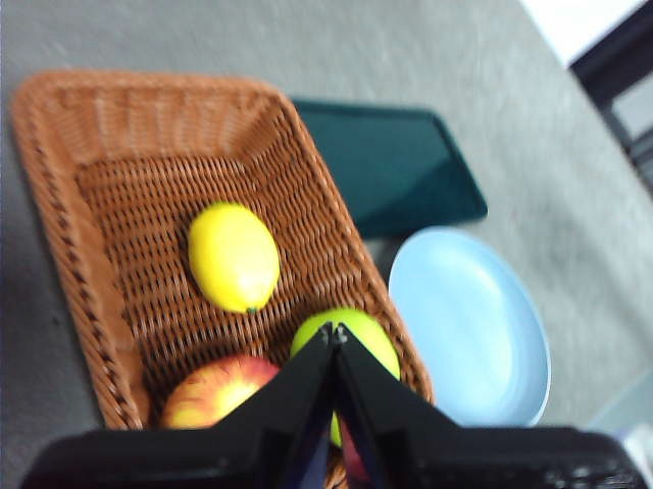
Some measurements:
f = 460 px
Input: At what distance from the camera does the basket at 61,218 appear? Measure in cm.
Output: ~24.5 cm
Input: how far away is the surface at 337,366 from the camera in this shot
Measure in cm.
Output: ~11.1 cm
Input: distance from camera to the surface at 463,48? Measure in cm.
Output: ~73.3 cm
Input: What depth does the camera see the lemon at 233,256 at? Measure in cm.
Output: ~28.9 cm
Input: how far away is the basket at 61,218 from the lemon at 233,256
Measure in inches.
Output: ~3.7 in
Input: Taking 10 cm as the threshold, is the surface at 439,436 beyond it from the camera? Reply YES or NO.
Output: NO
